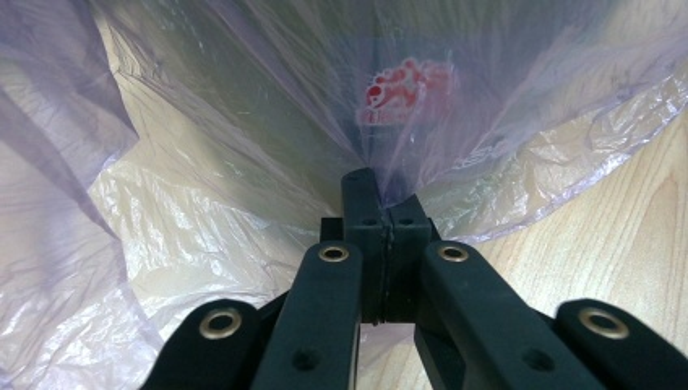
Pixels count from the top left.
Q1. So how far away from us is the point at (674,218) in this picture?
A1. Its depth is about 7.2 inches.

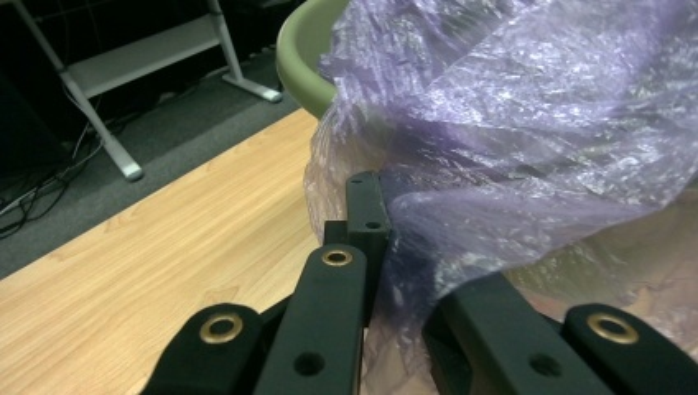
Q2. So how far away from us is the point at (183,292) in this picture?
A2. Its depth is about 11.9 inches.

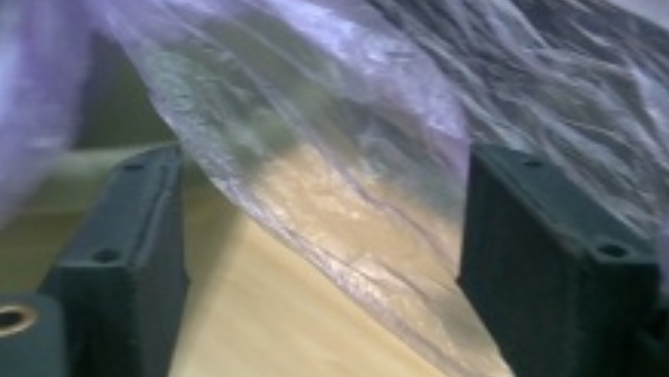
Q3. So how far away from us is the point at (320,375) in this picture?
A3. Its depth is about 14.3 inches.

